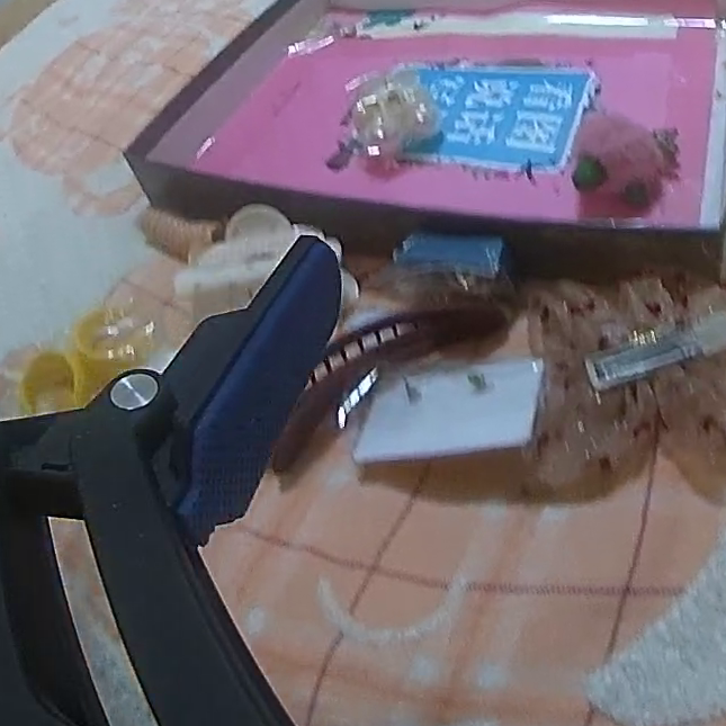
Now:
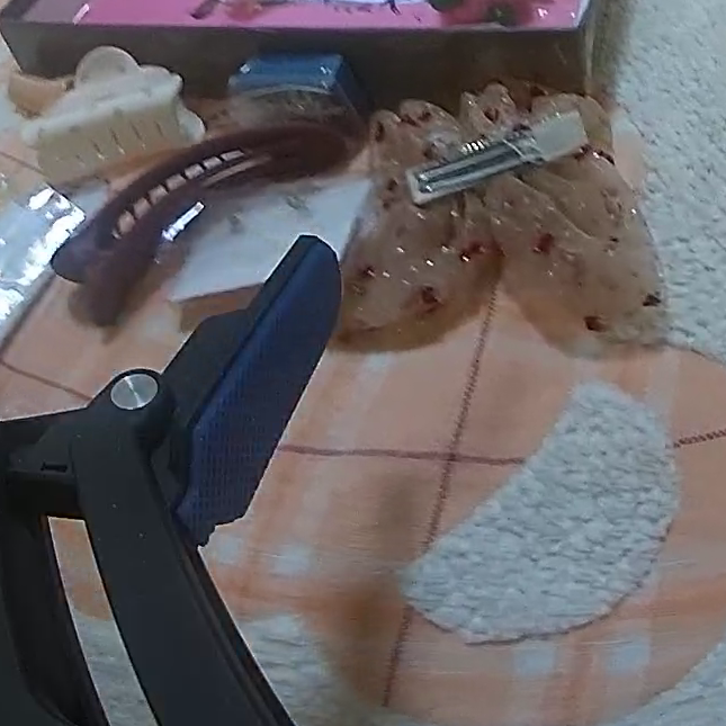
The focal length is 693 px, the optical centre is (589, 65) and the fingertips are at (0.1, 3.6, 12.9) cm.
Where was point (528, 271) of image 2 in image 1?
[685, 438]
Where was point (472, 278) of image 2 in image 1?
[640, 448]
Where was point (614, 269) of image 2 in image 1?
out of view
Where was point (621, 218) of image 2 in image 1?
out of view
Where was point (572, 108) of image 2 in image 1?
[723, 306]
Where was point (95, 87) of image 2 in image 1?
[247, 243]
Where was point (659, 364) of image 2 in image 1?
out of view
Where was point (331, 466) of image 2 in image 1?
[521, 600]
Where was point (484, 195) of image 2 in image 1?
[653, 382]
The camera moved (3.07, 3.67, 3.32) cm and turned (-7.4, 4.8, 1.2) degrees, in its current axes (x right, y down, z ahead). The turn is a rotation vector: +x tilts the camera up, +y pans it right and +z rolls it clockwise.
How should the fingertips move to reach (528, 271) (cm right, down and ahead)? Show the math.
Match in image 1: (685, 438)
Lens distortion: too large to triangulate
Estimated depth ≈ 16.5 cm
Right of the camera ≈ -1.5 cm
Down from the camera ≈ 5.1 cm
Offset = (right, down, depth) - fingertips = (-1.5, 5.1, 16.5) - (0.1, 3.6, 12.9) = (-1.6, 1.5, 3.6) cm
Would closing now pinch that exact spot? no
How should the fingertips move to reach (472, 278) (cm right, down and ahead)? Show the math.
Match in image 1: (640, 448)
Lens distortion: too large to triangulate
Estimated depth ≈ 16.5 cm
Right of the camera ≈ -2.9 cm
Down from the camera ≈ 5.3 cm
Offset = (right, down, depth) - fingertips = (-2.9, 5.3, 16.5) - (0.1, 3.6, 12.9) = (-3.0, 1.7, 3.6) cm
Would closing now pinch that exact spot? no
